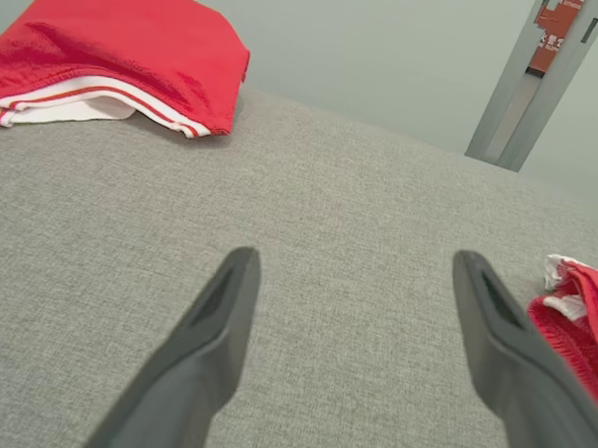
From the lens, pixel [519, 274] is about 30.4 cm away.
Of pixel [291, 6] and pixel [279, 140], the camera is closer to pixel [279, 140].
Pixel [555, 225] and pixel [361, 130] differ in depth, and the closer of them is pixel [555, 225].
The straight-line distance between pixel [186, 268] and pixel [135, 319] is 3.9 cm.
Measured from the camera, pixel [135, 319] is 22.2 cm away.
